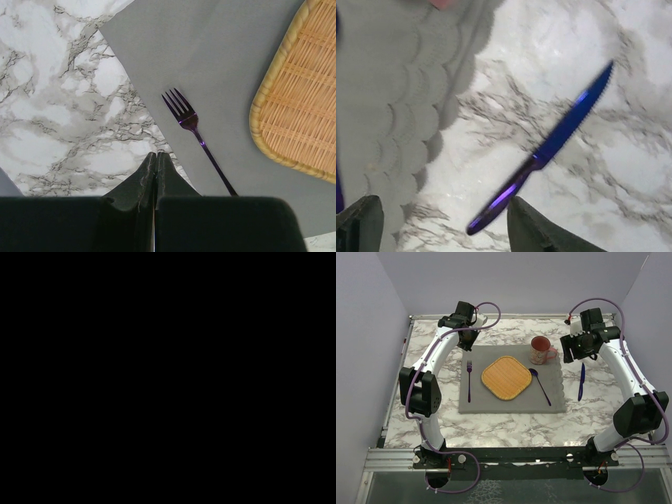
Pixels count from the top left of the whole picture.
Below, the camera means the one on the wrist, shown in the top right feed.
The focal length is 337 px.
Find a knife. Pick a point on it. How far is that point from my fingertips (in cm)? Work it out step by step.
Where the fingertips would meet: at (443, 203), depth ≈ 14.9 cm
Knife: at (543, 149), depth ≈ 32.3 cm
Forward = object depth − fingertip depth = 32.3 − 14.9 = 17.4 cm
Right of the fingertips ≈ 9.0 cm
Down from the fingertips ≈ -2.9 cm
Straight-line distance = √(forward² + right² + down²) = √(17.4² + 9.0² + (-2.9)²) = 19.8 cm
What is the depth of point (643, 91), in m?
0.307
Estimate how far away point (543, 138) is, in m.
0.323
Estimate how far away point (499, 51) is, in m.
0.297
